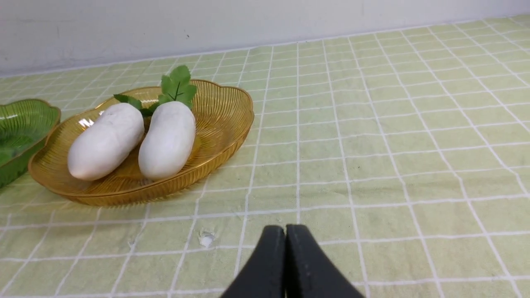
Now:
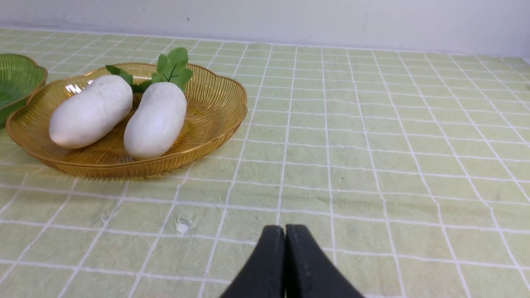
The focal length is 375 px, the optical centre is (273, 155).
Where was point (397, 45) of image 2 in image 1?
[398, 23]
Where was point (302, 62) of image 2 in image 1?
[304, 58]
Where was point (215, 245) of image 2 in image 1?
[239, 253]
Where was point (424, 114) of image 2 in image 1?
[435, 89]
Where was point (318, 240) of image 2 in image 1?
[341, 233]
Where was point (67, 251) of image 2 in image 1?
[100, 280]
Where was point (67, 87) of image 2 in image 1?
[80, 122]
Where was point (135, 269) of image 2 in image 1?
[165, 287]
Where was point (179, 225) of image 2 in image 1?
[202, 238]
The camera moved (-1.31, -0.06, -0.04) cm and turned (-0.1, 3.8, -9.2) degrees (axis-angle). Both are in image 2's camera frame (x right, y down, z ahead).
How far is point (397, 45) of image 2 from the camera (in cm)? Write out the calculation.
In image 1: (398, 23)
Lens distortion: small
With the camera's turn undone = (398, 23) rotated by (0.1, -3.8, 9.2) degrees = (390, 44)
Parallax in x = 390 - 397 = -7 px, too small to triangulate
Estimated depth ≈ 73.2 cm
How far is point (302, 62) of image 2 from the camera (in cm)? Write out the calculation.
In image 1: (304, 58)
Lens distortion: small
With the camera's turn undone = (304, 58) rotated by (0.1, -3.8, 9.2) degrees = (294, 62)
Parallax in x = 294 - 302 = -8 px, too small to triangulate
Estimated depth ≈ 66.1 cm
